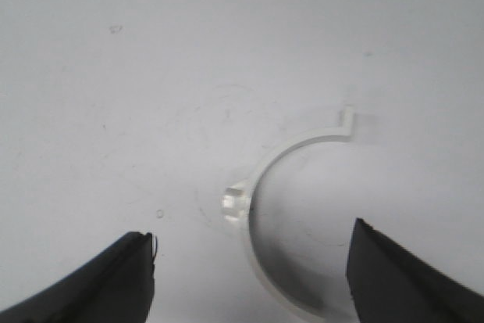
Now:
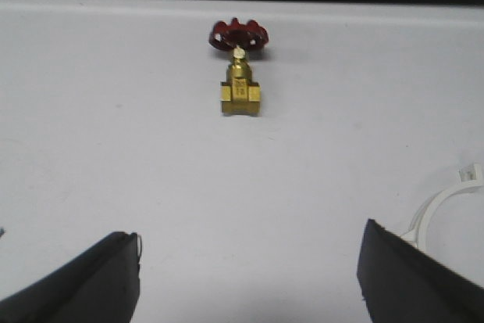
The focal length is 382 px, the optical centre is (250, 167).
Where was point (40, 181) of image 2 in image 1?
[274, 138]
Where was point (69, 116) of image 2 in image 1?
[307, 58]
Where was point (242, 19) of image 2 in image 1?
out of view
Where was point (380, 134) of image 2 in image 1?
out of view
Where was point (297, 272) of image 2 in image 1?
out of view
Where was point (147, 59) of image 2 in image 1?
out of view
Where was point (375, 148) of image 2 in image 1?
out of view
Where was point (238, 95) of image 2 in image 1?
out of view
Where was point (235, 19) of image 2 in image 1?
out of view
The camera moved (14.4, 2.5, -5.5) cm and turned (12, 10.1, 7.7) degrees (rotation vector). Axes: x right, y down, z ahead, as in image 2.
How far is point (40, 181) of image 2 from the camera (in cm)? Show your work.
Match in image 1: (274, 138)
Lens distortion: small
Without the rotation = (274, 138) rotated by (-12, -10.1, -7.7) degrees = (208, 220)
Disparity in x = 208 - 40 = 168 px
Pixels from centre = 208 - 250 = -42 px
Depth = (focal length · move right - pixels from centre · move ahead) / disparity = (382 · 14.4 - (-42) · (-5.5)) / 168 = (5500.8 - 231) / 168 = 5269.8 / 168 = 31.4 cm
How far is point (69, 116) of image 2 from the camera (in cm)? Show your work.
Match in image 1: (307, 58)
Lens distortion: small
Without the rotation = (307, 58) rotated by (-12, -10.1, -7.7) degrees = (229, 139)
Disparity in x = 229 - 69 = 160 px
Pixels from centre = 229 - 250 = -21 px
Depth = (focal length · move right - pixels from centre · move ahead) / disparity = (382 · 14.4 - (-21) · (-5.5)) / 160 = (5500.8 - 115.5) / 160 = 5385.3 / 160 = 33.7 cm
